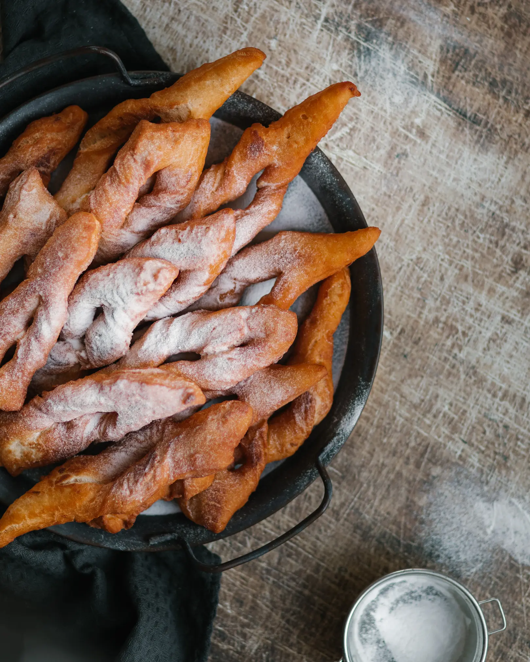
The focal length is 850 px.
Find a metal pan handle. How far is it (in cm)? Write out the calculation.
Position in the image: (272, 543)
Endpoints: (199, 569), (332, 492)
Apparent size = √((332 − 199)² + (569 − 492)²) = 154 px
Real size ≈ 8.6 cm
Depth = focal length × real size / apparent size = 850 × 8.6 / 154 = 47.5 cm
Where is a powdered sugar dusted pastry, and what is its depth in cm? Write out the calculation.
Position in the image: (163, 106)
Endpoints: (56, 195), (258, 50)
Apparent size = √((258 − 56)² + (195 − 50)²) = 249 px
Real size ≈ 13.6 cm
Depth = focal length × real size / apparent size = 850 × 13.6 / 249 = 46.4 cm
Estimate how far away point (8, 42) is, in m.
0.513
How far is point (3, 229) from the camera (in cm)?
45.7
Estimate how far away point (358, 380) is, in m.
0.509
